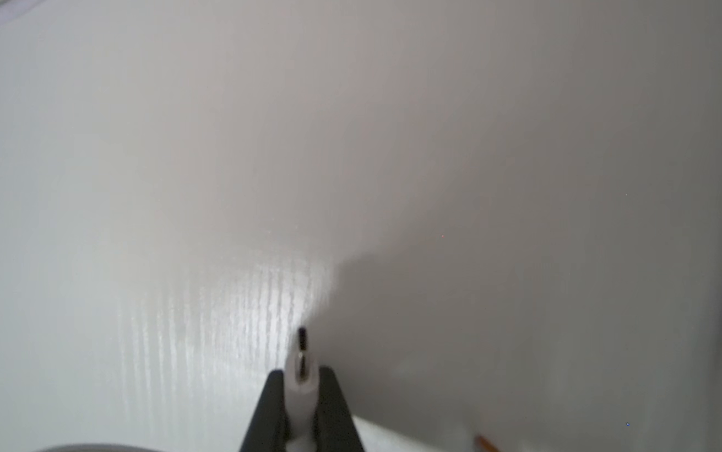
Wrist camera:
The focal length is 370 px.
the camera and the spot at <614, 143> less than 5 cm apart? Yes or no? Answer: No.
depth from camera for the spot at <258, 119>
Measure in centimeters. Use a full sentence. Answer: The spot at <258, 119> is at a depth of 8.6 cm.
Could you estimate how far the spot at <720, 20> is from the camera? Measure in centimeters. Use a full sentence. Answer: Looking through the camera, the spot at <720, 20> is about 6.8 cm away.
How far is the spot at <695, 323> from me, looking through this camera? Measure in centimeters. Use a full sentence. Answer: The z-distance from the camera to the spot at <695, 323> is 8.2 cm.
